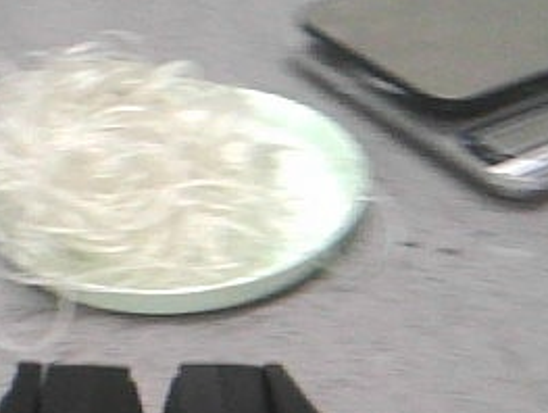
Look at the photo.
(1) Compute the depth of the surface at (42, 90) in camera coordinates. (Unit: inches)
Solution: 17.3 inches.
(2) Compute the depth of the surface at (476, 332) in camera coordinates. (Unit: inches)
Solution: 16.6 inches.
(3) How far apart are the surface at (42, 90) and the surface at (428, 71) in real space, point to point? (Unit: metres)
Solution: 0.203 metres.
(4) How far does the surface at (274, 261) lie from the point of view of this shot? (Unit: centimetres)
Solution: 43.5 centimetres.
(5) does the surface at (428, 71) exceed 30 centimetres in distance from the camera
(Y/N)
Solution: Y.
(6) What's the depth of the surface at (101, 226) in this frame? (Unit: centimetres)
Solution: 40.7 centimetres.
